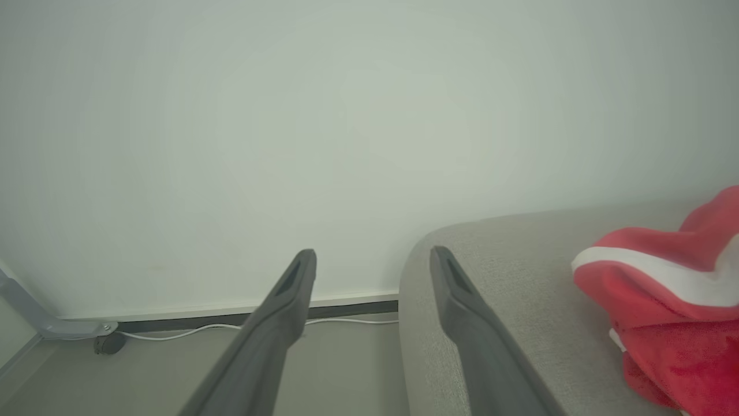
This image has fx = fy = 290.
the spot at pixel 444,365 camera range (cm) = 28.6
the spot at pixel 90,74 distance to camera (cm) = 46.1
the spot at pixel 74,247 camera distance (cm) = 64.6
foreground pick, the spot at pixel 52,275 vs the spot at pixel 344,126 = spot at pixel 344,126
farther target (the spot at pixel 293,41, the spot at pixel 208,159) = spot at pixel 208,159
distance from the spot at pixel 344,126 to the spot at pixel 444,365 (cm) = 42.0
d(the spot at pixel 90,74, the spot at pixel 52,275) (cm) = 55.5
